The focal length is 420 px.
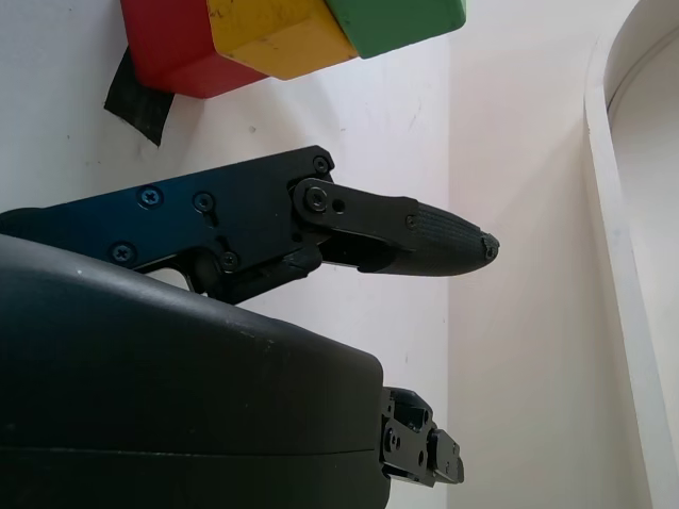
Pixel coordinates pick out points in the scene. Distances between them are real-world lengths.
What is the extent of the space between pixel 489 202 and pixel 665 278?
0.310m

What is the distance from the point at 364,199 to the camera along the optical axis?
0.100 m

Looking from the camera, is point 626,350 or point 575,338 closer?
point 626,350

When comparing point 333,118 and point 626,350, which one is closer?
point 333,118

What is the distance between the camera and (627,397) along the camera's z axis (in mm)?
565

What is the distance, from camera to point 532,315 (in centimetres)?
67.5

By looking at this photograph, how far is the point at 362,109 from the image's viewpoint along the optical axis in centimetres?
43.5

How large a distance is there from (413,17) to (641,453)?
0.611m

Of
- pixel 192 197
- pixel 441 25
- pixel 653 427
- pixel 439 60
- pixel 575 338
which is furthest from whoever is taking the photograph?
pixel 439 60

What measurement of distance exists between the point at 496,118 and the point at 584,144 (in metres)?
0.168

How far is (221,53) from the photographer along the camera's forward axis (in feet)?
0.575

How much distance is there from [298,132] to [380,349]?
0.813ft

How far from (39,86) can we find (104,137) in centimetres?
2.8

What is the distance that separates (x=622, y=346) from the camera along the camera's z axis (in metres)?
0.560

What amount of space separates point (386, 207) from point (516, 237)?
688 millimetres

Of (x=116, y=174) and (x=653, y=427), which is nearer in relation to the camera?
(x=116, y=174)

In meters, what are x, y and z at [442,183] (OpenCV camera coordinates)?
(0.177, -0.122, 0.717)

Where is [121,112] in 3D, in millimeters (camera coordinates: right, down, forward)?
(-99, -65, 192)

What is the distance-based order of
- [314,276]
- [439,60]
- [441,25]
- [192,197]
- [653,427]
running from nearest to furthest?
[192,197]
[441,25]
[314,276]
[653,427]
[439,60]

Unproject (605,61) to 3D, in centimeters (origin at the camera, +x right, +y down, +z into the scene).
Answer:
(45.2, -32.9, 69.7)

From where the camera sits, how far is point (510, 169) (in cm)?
76.3

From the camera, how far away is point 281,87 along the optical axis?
0.307m

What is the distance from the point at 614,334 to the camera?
0.598 metres
